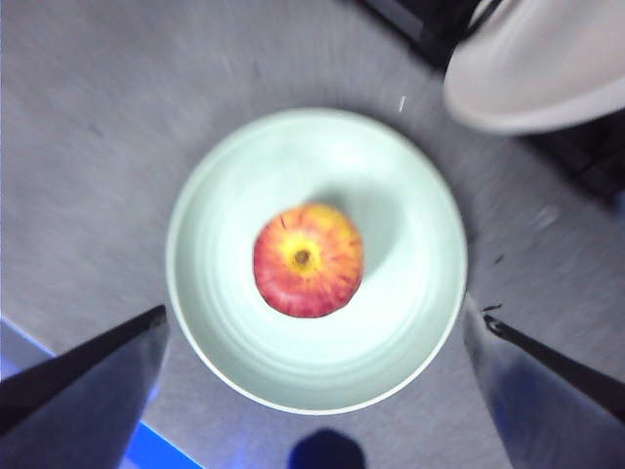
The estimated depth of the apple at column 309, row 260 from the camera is 251 millimeters.
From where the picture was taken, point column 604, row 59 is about 176 millimeters away.
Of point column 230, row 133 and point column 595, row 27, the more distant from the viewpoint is point column 230, row 133.
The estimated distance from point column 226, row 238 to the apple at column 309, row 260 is 87 millimeters.
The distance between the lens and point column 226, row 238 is 312 millimeters.
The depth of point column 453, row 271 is 301 millimeters.
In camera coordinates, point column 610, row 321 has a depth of 321 millimeters.
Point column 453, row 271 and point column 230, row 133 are 185 millimeters apart.
